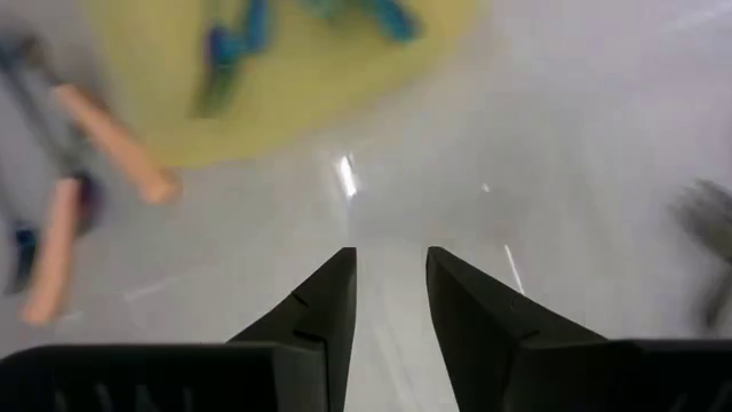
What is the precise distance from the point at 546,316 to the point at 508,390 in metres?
0.015

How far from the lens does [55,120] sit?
272 mm

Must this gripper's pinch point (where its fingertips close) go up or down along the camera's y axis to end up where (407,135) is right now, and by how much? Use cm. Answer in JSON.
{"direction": "up", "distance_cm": 6.2}

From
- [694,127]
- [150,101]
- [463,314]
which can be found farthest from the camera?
[150,101]

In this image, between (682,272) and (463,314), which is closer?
(463,314)

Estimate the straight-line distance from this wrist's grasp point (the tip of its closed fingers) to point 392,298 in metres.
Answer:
0.136

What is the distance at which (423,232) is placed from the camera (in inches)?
9.20

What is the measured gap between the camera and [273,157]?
9.68 inches

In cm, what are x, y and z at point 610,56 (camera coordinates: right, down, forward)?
(13.9, -8.5, 21.1)

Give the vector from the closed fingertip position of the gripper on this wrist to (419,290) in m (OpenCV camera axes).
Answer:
(0.022, 0.034, 0.127)

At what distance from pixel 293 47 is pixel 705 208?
0.259 metres

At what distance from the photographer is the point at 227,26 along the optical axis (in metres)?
0.244

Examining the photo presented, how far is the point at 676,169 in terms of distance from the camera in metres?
0.207

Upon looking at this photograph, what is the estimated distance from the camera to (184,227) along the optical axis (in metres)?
0.260

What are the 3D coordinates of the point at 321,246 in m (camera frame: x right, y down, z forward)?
(-0.030, 0.026, 0.245)

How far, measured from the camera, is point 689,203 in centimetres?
20.7

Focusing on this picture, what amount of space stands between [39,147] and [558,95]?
36.2 cm

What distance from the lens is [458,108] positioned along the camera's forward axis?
226mm

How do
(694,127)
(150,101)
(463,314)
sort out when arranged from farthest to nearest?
(150,101) → (694,127) → (463,314)

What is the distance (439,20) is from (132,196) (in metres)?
0.240

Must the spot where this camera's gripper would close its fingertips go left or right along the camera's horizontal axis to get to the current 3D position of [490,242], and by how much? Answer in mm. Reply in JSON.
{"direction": "right", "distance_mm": 64}

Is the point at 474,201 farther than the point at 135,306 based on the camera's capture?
No

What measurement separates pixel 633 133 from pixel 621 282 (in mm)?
86

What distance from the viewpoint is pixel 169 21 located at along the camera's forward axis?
25.3 cm

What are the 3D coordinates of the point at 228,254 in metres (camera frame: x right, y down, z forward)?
(-0.096, 0.033, 0.256)

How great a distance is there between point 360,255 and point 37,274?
0.249m

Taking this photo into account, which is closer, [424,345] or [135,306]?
[424,345]
